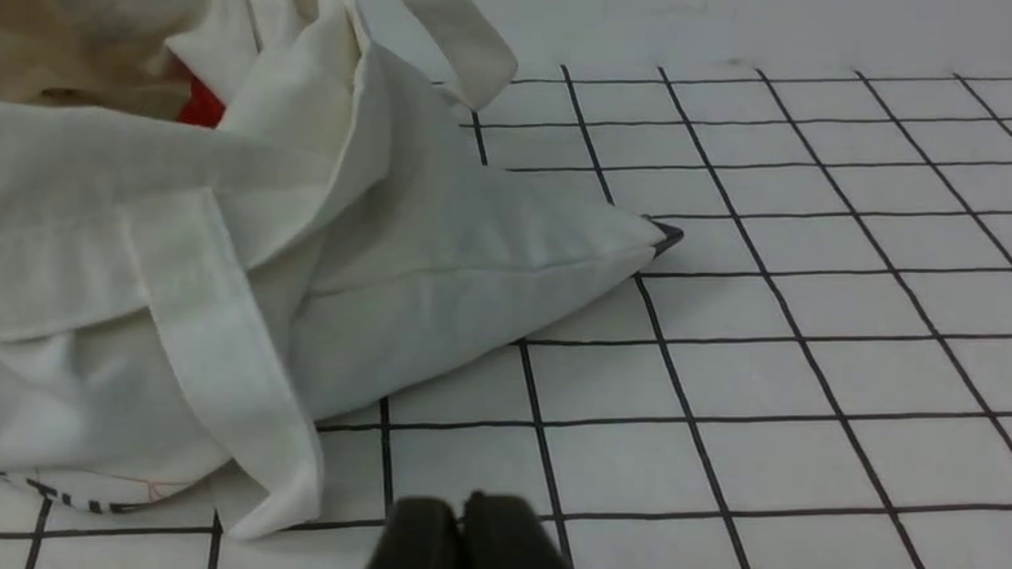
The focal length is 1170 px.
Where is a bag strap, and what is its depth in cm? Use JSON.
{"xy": [229, 364], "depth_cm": 29.1}
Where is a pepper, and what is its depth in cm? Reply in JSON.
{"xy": [200, 105], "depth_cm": 38.6}
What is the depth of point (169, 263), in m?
0.290
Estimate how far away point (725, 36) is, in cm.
54.7
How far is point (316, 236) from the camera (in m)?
0.316
